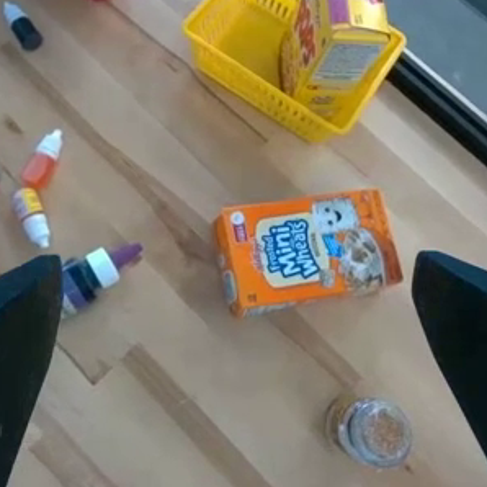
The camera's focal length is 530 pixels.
- the orange box at 311,249 grip opening (cm): 7
- the orange box at 311,249 maximum length (cm): 13
- the orange box at 311,249 ↔ the little jar at 370,427 distance (cm): 12
- farther from viewpoint the little jar at 370,427 vs the orange box at 311,249: orange box
